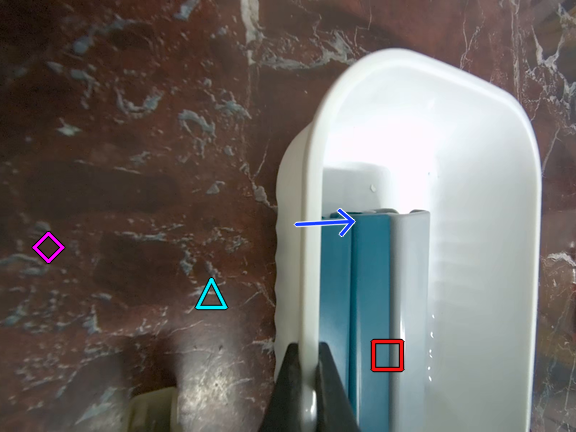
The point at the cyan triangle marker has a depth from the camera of 13.0 centimeters.
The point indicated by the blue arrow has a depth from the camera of 12.4 centimeters.
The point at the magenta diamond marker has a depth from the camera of 10.5 centimeters.
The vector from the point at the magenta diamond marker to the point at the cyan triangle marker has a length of 6.7 centimeters.
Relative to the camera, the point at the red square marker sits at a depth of 13.3 centimeters.
